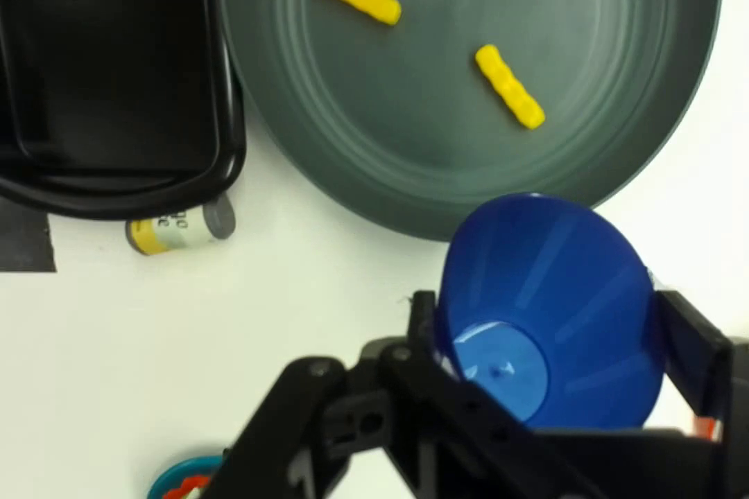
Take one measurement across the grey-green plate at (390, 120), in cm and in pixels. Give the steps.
Actual size ~ 22.0 cm
Edges: (263, 119), (679, 119)
Apparent size = 679 - 263 = 416 px
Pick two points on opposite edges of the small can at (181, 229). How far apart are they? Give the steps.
Actual size ~ 2.1 cm
Edges: (177, 213), (186, 247)
Apparent size = sqrt((186 - 177)**2 + (247 - 213)**2) = 35 px
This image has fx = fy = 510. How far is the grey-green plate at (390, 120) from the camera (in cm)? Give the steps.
Distance from the camera = focal length * actual size / apparent size = 510 * 22.0 / 416 = 27.0 cm
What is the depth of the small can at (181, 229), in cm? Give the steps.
Distance from the camera = focal length * actual size / apparent size = 510 * 2.1 / 35 = 30.6 cm
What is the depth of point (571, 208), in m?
0.17
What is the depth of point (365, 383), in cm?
11.7
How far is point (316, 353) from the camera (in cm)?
34.1
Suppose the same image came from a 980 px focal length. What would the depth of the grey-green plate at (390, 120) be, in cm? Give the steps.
Distance from the camera = focal length * actual size / apparent size = 980 * 22.0 / 416 = 51.8 cm
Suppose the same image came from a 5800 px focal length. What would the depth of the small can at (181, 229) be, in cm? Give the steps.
Distance from the camera = focal length * actual size / apparent size = 5800 * 2.1 / 35 = 348.0 cm
